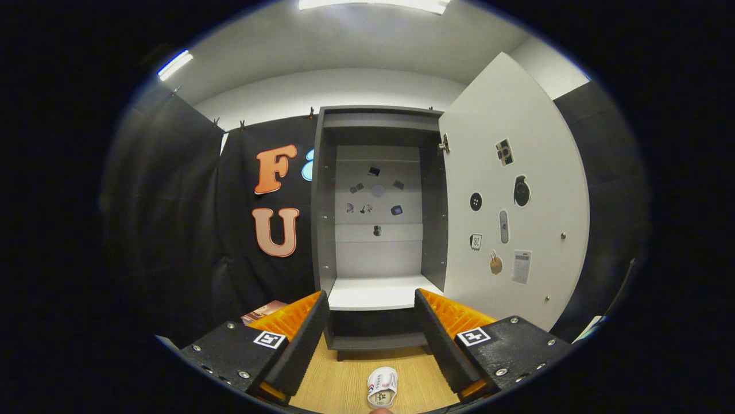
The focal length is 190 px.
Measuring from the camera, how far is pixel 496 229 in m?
0.26

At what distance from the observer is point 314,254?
43.7 centimetres

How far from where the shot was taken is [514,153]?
20.2cm

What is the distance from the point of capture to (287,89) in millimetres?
1067

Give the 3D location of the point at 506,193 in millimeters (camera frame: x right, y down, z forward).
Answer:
(206, -37, 236)

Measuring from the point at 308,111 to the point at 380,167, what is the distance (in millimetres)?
801

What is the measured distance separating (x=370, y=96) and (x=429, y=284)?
1405 millimetres

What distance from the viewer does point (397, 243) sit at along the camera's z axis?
74.1cm

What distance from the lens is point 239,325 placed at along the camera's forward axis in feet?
0.22

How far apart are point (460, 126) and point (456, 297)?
0.46 m

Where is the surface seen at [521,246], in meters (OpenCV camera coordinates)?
(0.208, 0.052, 0.198)

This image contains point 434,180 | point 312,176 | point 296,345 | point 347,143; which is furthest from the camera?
point 347,143

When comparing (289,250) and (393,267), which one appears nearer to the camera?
(393,267)

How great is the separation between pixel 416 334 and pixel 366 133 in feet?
2.62

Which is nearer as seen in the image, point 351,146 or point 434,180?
point 434,180

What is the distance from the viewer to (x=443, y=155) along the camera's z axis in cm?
49.9

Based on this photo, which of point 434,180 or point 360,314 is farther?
point 360,314

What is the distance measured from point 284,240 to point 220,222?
457 mm

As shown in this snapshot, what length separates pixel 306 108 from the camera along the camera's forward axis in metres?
1.05

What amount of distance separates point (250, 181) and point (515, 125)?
120.2 cm

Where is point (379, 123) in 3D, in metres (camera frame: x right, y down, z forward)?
(0.020, -0.286, 0.460)

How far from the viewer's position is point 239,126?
980 mm

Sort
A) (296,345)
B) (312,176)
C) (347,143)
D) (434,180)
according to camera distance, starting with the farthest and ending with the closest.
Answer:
(347,143), (434,180), (312,176), (296,345)
